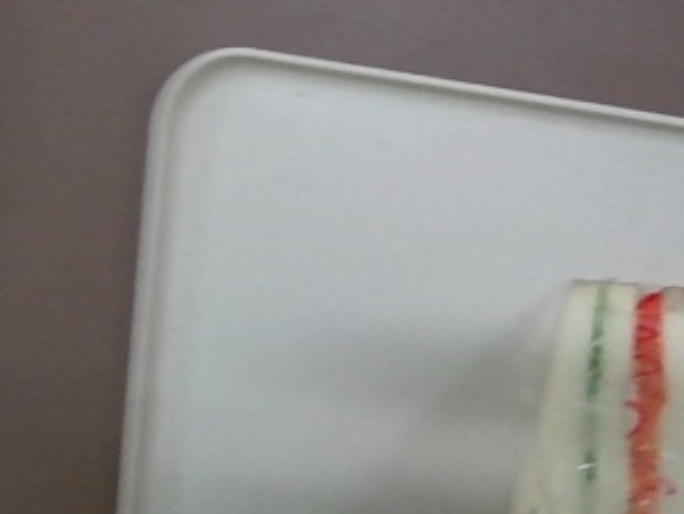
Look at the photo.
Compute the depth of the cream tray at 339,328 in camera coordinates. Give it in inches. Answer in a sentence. The distance from the camera to the cream tray at 339,328 is 14.3 in.
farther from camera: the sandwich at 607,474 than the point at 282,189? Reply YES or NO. NO
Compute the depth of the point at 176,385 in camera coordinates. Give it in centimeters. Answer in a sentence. The point at 176,385 appears at a camera distance of 38.0 cm.
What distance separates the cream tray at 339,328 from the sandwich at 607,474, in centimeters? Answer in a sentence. The direct distance between the cream tray at 339,328 and the sandwich at 607,474 works out to 12.9 cm.
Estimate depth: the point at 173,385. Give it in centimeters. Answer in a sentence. The point at 173,385 is at a depth of 38.1 cm.
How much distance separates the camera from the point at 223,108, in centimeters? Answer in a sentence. From the viewpoint of this photo, the point at 223,108 is 36.2 cm away.
